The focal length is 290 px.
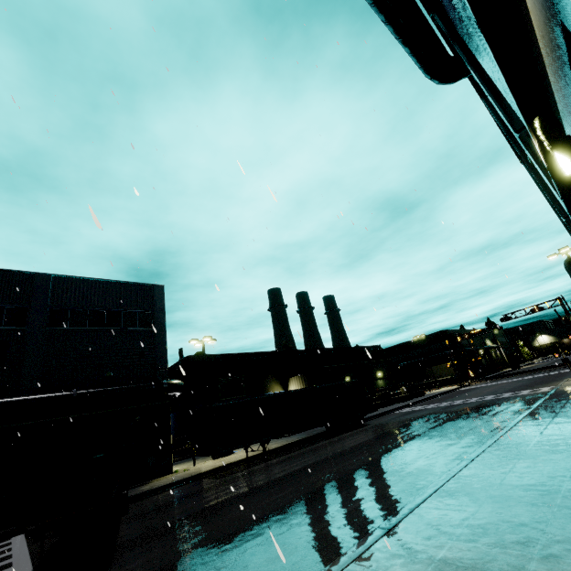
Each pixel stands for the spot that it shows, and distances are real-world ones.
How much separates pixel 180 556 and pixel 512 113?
13.8 m

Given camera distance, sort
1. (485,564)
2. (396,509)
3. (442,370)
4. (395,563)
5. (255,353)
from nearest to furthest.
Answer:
1. (485,564)
2. (395,563)
3. (396,509)
4. (255,353)
5. (442,370)

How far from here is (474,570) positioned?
13.9 feet

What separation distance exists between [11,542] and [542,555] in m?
19.5

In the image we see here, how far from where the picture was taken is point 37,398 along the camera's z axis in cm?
1733

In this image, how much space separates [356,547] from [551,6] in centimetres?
763

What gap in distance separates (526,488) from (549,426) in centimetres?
667

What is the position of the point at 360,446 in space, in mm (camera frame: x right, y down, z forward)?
(4436, 9458, 17163)

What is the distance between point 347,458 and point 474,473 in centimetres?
775

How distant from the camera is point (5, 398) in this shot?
655 inches

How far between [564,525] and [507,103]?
8.65m

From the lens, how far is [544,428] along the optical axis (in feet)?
36.0

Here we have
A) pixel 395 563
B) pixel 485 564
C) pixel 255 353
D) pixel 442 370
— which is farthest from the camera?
pixel 442 370

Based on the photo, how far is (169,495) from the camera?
1532cm

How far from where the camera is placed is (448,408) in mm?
25303

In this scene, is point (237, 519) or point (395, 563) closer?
point (395, 563)

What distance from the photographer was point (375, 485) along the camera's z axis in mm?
9746

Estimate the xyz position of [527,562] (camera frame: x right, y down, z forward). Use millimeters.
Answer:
(3468, 3971, 4168)

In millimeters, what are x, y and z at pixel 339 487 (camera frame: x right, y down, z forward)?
(1937, 7190, 10392)

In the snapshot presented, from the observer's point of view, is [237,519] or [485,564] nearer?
[485,564]

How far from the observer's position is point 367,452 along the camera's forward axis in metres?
15.1

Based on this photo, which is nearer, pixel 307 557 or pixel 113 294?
pixel 307 557

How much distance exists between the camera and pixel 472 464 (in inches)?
347
